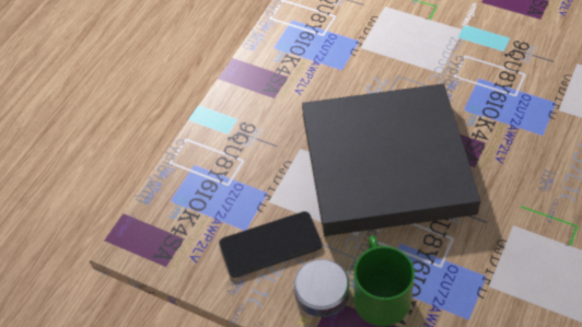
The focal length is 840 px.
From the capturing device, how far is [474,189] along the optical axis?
1335 mm

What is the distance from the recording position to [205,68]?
2.73m

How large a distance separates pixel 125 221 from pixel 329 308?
0.38m

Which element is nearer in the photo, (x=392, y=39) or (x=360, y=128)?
(x=360, y=128)

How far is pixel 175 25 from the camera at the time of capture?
9.346 feet

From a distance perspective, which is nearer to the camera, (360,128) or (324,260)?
(324,260)

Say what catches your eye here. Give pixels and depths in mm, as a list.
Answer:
- box (387, 160): 1379 mm
- mug (383, 281): 1291 mm
- phone (269, 244): 1337 mm
- can (322, 288): 1256 mm

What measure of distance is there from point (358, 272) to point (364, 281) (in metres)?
0.05

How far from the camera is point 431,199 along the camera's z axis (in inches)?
52.33

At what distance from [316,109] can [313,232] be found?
229 mm

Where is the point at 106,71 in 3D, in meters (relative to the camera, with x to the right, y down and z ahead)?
(-0.600, -0.299, 2.744)

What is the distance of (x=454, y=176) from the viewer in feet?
4.44

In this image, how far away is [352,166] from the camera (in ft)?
4.51

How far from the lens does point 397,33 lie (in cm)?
160.2

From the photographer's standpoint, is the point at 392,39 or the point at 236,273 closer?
the point at 236,273

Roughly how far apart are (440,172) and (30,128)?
5.410 feet

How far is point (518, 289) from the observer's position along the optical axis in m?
1.27

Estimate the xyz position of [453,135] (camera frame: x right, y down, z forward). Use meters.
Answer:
(0.272, -0.048, 1.401)
